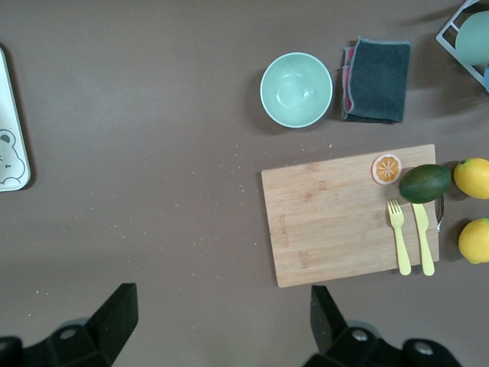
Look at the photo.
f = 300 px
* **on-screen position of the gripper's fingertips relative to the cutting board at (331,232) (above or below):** below
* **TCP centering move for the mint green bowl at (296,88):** 10.2 centimeters to the right, 18.7 centimeters up
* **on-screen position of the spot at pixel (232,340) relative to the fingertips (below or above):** below
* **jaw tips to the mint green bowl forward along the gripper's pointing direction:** 38.0 centimeters
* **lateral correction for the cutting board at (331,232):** right
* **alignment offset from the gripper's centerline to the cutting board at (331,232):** 17.9 centimeters to the right, 7.9 centimeters down
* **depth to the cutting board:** 56.8 centimeters
